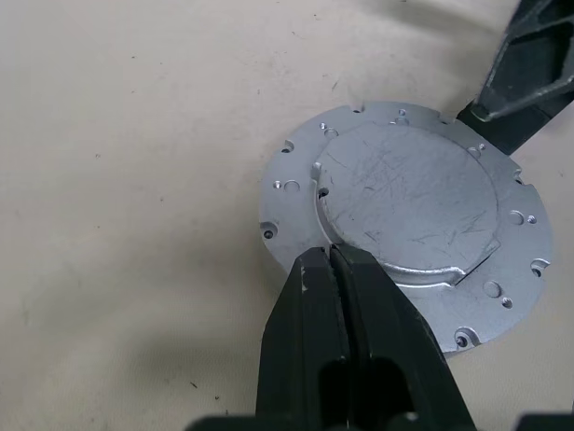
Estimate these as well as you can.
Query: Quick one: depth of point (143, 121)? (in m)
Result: 0.167 meters.
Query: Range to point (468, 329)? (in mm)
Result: 103 millimeters.
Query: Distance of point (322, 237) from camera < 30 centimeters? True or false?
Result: True.
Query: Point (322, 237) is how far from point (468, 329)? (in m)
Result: 0.049 meters.
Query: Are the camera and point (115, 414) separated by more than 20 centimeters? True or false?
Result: False.
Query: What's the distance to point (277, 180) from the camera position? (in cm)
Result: 12.6 centimeters.
